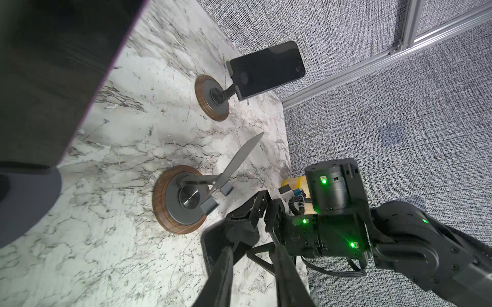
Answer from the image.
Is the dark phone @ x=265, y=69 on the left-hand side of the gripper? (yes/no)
No.
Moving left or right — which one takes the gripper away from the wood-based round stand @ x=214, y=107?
Right.
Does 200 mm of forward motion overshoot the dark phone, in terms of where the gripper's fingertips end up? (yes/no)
No.
